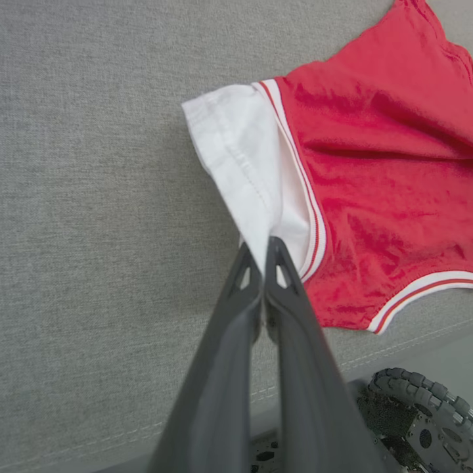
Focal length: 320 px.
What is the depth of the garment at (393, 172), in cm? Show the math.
Real size ≈ 21.8 cm
Edge pixels: (336, 53), (449, 288)
Apparent size = √((449 - 336)² + (288 - 53)²) = 261 px
Distance from the camera = focal length · real size / apparent size = 320 · 21.8 / 261 = 26.7 cm
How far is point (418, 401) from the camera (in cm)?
47.0
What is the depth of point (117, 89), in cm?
18.7
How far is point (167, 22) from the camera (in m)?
0.211
